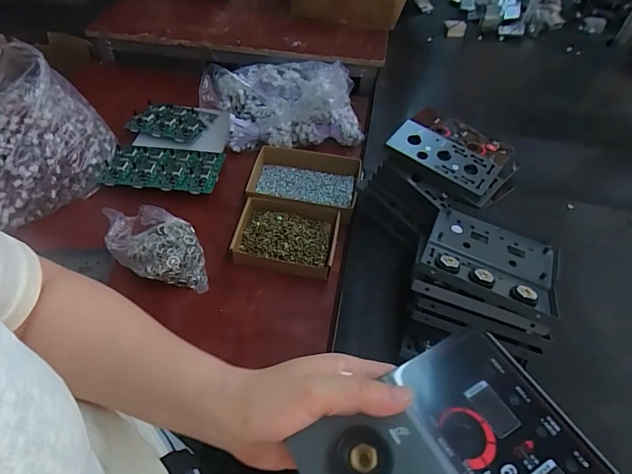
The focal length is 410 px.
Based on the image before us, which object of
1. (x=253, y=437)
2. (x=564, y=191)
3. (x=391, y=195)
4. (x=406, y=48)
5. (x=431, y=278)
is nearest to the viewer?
(x=253, y=437)

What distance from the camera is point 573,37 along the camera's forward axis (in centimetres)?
129.0

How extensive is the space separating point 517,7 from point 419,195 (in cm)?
107.7

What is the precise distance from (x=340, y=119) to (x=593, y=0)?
3.980 ft

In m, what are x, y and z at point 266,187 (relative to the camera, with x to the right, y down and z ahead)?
(-0.101, -0.100, 0.822)

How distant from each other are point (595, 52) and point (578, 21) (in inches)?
9.59

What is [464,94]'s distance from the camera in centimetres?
105.9

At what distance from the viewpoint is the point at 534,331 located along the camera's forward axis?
49.3 centimetres

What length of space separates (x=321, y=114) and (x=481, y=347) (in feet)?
2.256

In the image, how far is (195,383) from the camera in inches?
10.02

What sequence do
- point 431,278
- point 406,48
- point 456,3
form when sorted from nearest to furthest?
1. point 431,278
2. point 406,48
3. point 456,3

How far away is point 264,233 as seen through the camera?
2.390ft

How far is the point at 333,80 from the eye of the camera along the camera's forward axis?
0.830 metres

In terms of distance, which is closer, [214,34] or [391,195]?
[391,195]

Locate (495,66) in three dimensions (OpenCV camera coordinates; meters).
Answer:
(0.523, -0.503, 1.244)

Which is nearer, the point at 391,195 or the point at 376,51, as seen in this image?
the point at 391,195

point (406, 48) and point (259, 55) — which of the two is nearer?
point (259, 55)

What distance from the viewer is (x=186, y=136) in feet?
2.924

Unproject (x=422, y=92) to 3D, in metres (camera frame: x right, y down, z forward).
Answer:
(0.262, -0.363, 1.046)

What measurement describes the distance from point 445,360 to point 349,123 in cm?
73.6

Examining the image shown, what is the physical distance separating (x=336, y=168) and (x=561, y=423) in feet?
2.168

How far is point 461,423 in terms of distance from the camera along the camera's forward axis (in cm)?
23.9

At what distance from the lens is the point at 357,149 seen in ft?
3.037
